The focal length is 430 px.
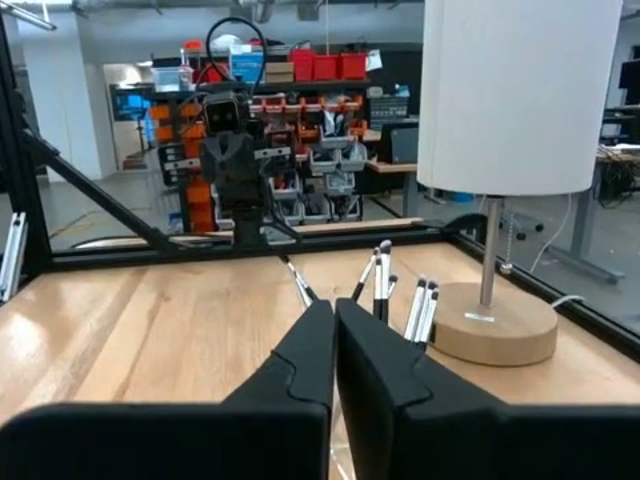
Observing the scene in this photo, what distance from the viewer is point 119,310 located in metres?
0.554

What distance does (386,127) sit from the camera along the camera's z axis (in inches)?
88.48

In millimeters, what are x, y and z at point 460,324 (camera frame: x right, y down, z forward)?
(141, 85, 444)

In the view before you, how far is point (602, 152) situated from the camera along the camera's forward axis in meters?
2.347

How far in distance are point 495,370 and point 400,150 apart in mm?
1925

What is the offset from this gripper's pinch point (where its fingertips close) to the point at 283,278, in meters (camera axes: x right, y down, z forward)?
(-0.059, 0.039, 0.543)

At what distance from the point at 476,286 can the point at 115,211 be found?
553 millimetres

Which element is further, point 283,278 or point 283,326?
point 283,278

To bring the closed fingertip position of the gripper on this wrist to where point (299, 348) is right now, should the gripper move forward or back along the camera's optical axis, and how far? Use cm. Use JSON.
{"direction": "back", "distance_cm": 3.5}

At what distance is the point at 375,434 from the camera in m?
0.069

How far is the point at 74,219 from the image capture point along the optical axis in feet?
11.293

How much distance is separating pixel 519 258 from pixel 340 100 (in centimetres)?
164.1

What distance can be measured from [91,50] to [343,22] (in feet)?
8.375

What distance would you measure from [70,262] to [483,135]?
65.5 centimetres

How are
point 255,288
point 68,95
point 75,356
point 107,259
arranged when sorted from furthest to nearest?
point 68,95 > point 107,259 > point 255,288 > point 75,356

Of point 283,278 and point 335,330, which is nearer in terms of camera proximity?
point 335,330

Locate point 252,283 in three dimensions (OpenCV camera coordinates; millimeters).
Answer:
(-102, 65, 637)

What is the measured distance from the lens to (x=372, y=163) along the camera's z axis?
225.1 centimetres

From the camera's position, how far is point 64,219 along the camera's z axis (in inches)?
136.29

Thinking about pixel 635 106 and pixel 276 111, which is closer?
pixel 276 111

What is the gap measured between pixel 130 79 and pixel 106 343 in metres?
4.666

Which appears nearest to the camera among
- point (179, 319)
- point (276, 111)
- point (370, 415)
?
point (370, 415)

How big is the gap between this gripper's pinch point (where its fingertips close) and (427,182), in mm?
330

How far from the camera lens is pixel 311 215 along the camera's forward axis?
228.7cm

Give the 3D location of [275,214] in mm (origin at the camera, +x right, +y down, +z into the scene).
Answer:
(-82, -47, 769)

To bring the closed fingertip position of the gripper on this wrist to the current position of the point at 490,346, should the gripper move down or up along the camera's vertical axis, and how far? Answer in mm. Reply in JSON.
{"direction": "down", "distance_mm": 83}

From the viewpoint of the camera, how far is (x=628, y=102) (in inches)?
157.55
